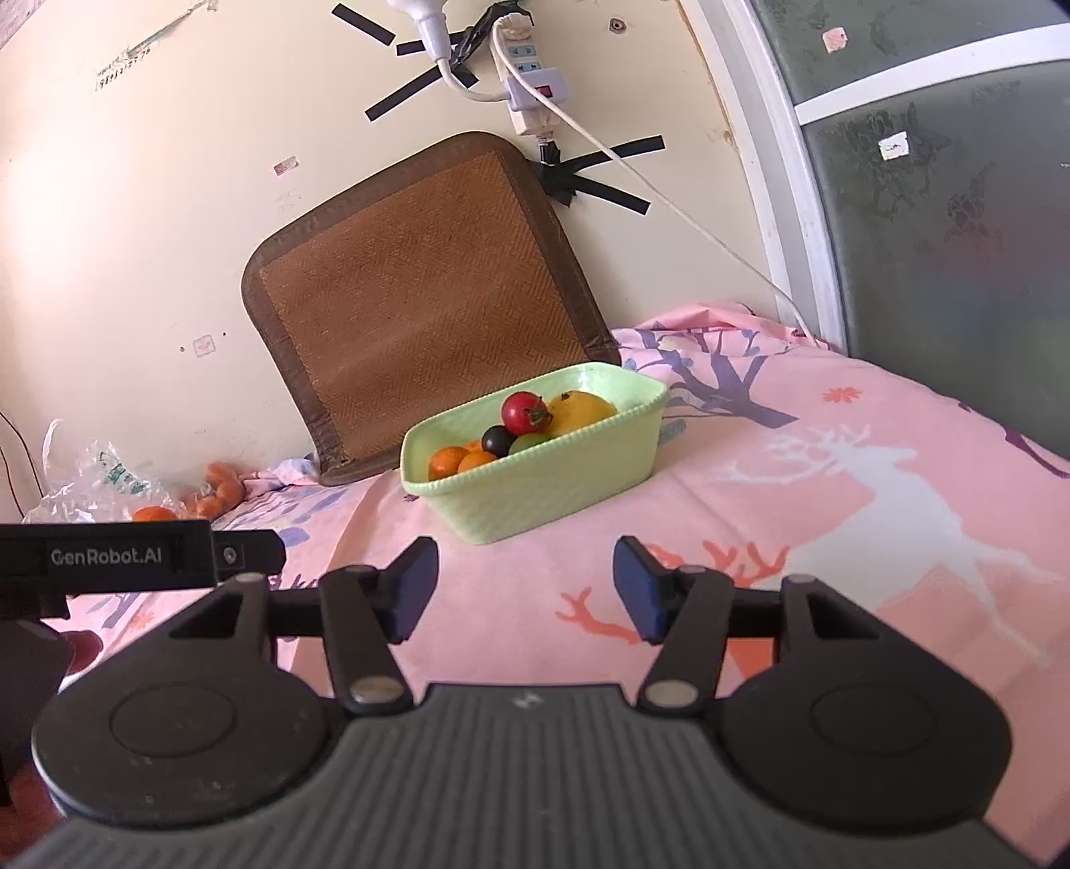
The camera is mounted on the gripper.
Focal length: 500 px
Looking at a transparency of this image from its reverse side, is the plastic bag at [94, 486] to the left or right?

Right.

Which side of the frame should the arm head for if it wants to touch the plastic bag at [94, 486]: left or right?

Left.

